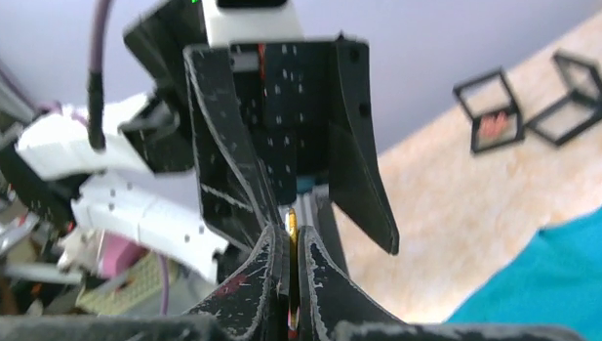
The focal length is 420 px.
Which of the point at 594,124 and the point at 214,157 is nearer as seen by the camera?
the point at 214,157

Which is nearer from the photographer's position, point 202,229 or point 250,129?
point 250,129

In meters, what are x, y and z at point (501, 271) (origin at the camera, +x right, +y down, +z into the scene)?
(0.204, 0.102, 0.423)

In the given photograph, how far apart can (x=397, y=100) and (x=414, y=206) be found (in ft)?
0.818

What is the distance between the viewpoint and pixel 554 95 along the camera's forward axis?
22.72 inches

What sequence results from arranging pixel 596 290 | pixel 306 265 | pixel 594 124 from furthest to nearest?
pixel 594 124
pixel 596 290
pixel 306 265

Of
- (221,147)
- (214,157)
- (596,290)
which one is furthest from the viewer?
(596,290)

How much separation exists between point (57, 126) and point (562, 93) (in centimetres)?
62.8

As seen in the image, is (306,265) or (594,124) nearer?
(306,265)

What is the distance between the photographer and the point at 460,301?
0.437 meters

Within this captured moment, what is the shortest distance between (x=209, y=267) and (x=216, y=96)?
0.318 metres

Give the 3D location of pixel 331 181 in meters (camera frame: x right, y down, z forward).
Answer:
(0.019, 0.007, 0.267)

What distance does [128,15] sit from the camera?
2.183ft

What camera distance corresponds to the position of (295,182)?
26.4 centimetres

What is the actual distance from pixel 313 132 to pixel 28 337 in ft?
0.774

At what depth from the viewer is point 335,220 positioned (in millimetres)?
691

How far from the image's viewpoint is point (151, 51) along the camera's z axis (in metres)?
0.310

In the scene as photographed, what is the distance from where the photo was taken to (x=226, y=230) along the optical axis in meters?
0.232

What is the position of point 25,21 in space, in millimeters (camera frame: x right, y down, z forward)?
(-433, -233, 664)

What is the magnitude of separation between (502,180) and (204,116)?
0.433 meters

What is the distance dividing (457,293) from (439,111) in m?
0.423

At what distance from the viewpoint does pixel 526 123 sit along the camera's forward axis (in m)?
0.560

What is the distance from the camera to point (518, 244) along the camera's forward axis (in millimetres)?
443
